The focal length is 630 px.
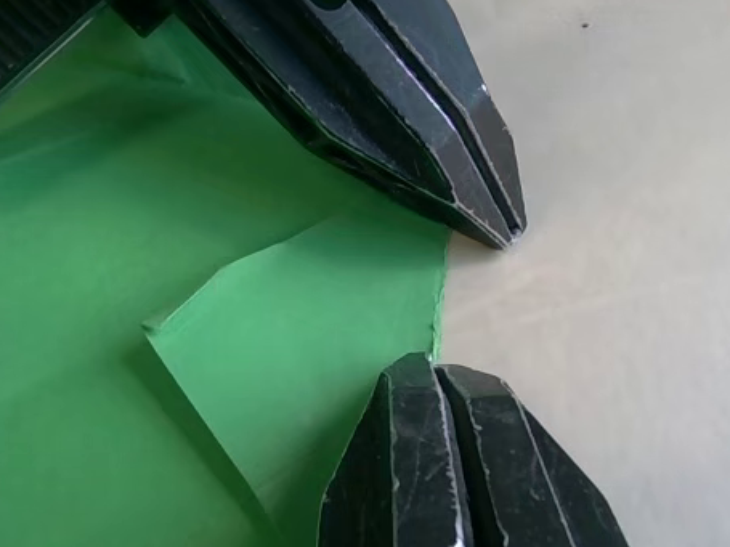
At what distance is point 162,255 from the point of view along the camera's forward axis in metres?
0.11

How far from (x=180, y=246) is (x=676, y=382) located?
0.09 meters

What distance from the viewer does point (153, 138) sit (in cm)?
12.3

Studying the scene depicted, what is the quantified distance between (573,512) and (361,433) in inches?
1.03

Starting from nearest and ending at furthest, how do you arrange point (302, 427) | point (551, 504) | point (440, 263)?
1. point (551, 504)
2. point (302, 427)
3. point (440, 263)

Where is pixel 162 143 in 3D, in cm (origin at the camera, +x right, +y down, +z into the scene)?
(-3.9, -2.5, 12.3)

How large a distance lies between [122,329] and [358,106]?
5.3 cm

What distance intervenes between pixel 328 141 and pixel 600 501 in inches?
2.72

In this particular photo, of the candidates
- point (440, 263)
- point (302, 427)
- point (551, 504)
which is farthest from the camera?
point (440, 263)

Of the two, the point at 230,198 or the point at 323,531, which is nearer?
the point at 323,531

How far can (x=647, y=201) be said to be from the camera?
4.92 inches

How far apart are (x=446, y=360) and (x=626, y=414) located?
0.103 feet

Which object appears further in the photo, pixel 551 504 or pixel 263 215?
pixel 263 215

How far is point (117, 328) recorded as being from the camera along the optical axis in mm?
103

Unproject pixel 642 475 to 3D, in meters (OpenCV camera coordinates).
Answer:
(0.044, 0.032, 0.095)

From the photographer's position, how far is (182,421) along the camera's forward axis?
0.10 metres

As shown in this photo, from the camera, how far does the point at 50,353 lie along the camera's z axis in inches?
3.98

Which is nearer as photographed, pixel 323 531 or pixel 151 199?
pixel 323 531

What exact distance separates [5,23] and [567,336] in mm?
105

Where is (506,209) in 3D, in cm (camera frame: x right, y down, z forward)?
(2.6, -1.2, 11.3)

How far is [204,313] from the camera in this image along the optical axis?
0.10 meters

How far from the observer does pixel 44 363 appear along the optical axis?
10.0 centimetres

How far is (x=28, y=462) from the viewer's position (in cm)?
9.2
